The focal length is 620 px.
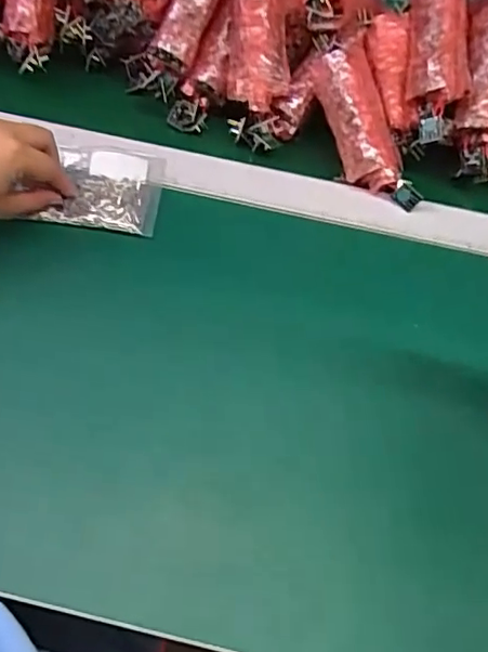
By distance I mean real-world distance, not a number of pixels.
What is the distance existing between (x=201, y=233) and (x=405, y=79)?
0.655ft

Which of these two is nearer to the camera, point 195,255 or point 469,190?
point 195,255

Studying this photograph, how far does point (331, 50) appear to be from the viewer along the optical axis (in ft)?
1.532

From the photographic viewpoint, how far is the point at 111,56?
519 mm

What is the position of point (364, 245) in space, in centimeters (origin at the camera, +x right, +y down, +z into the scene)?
(8.9, -6.0, 46.7)

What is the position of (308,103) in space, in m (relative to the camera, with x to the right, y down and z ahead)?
(0.052, -0.181, 0.503)

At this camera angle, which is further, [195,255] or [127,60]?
[127,60]

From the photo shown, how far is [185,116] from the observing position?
501 mm

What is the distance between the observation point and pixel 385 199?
486 mm

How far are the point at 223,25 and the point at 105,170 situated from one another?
0.147 meters

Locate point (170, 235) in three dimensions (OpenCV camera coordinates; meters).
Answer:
(-0.055, -0.067, 0.457)

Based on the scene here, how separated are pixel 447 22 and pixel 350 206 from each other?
153 mm

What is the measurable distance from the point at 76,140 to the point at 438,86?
27.8cm

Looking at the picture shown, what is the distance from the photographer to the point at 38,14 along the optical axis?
0.470 meters

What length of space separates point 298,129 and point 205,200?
10.7 centimetres

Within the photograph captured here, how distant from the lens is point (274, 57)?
471mm

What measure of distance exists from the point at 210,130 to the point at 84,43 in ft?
0.420

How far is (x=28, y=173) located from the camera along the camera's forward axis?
39.8cm

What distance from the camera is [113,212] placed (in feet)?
1.458

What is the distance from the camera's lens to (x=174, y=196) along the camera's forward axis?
0.470 meters
